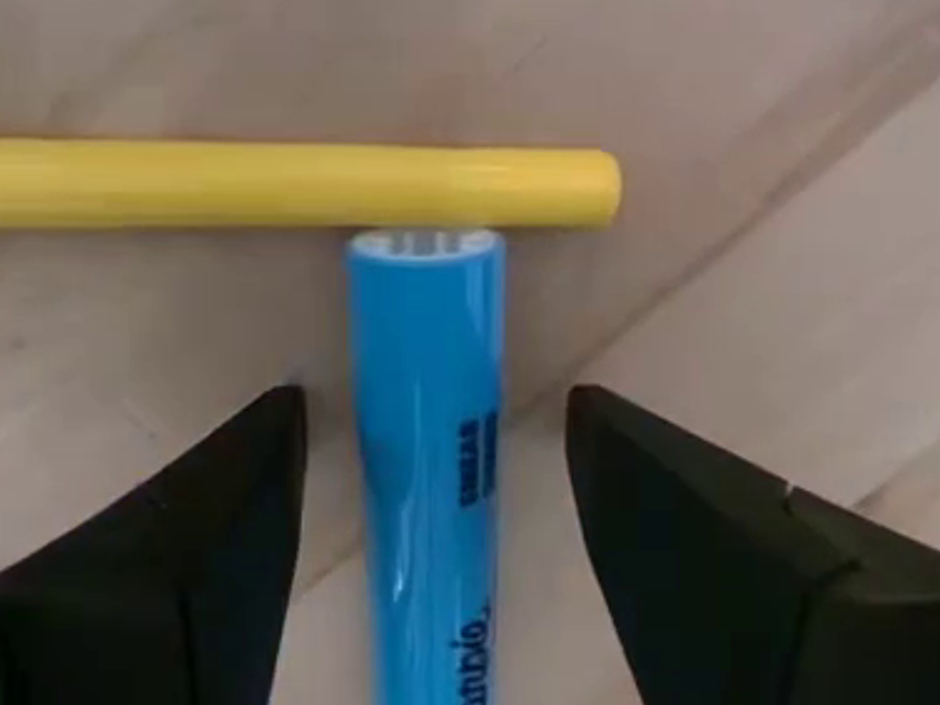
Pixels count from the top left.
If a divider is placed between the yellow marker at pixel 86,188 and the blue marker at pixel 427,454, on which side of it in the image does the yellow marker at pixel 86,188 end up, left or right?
left
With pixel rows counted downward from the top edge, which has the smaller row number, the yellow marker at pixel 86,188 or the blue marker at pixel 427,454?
the yellow marker
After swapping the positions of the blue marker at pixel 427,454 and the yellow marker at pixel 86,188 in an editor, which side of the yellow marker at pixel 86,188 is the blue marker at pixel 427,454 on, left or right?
left
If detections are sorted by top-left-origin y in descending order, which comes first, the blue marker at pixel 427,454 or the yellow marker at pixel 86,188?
the blue marker
